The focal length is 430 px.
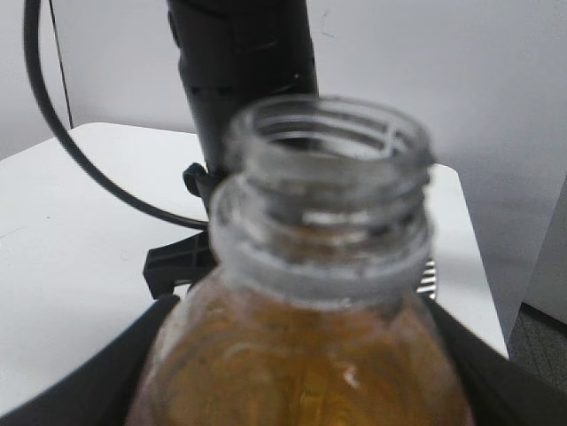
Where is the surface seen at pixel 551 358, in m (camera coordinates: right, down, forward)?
(0.729, 0.433, 1.194)

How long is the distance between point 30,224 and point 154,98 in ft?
1.012

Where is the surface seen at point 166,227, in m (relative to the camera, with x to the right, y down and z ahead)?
(-0.115, 0.029, 0.429)

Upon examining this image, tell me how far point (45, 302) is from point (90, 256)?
0.062m

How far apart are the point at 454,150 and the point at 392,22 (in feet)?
0.649

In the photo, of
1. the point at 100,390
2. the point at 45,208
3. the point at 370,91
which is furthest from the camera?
the point at 370,91

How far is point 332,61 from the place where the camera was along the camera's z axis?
2.031 feet

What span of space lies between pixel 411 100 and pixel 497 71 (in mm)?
110

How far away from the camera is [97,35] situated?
0.633 m

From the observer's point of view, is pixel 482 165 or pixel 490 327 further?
pixel 482 165

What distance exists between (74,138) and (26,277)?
33.8 centimetres

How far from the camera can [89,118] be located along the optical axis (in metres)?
0.703

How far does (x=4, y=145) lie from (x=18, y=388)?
462 millimetres

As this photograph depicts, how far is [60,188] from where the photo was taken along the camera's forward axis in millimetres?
494

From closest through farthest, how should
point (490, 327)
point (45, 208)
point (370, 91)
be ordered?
1. point (490, 327)
2. point (45, 208)
3. point (370, 91)

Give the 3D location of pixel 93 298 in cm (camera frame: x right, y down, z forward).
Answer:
(-14.4, 7.6, 33.3)

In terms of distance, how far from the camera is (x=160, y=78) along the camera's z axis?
0.653 m

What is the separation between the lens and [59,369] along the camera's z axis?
27.1cm

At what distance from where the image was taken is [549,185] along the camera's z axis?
2.024ft

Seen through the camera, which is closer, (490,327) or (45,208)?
(490,327)

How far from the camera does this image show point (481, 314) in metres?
0.335

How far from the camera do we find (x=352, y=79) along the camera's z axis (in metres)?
0.623

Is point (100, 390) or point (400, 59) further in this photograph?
point (400, 59)
